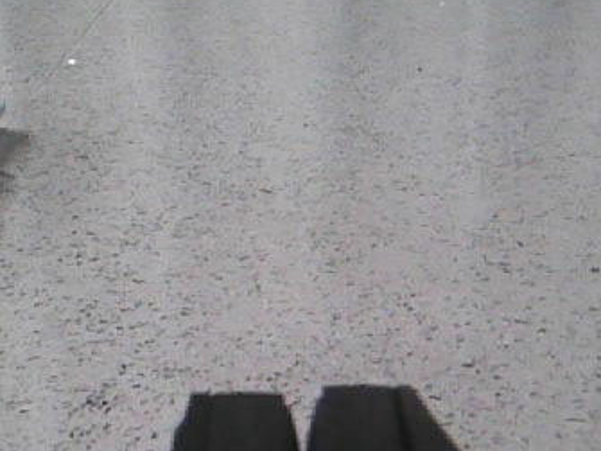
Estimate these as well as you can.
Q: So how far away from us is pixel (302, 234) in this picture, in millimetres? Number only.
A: 324
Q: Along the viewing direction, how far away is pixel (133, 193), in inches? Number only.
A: 13.9
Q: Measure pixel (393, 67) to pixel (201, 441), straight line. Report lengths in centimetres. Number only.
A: 41.2
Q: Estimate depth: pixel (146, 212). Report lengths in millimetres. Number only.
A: 337
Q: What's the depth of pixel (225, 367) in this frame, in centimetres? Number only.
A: 25.5
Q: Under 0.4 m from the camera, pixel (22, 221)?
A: Yes.
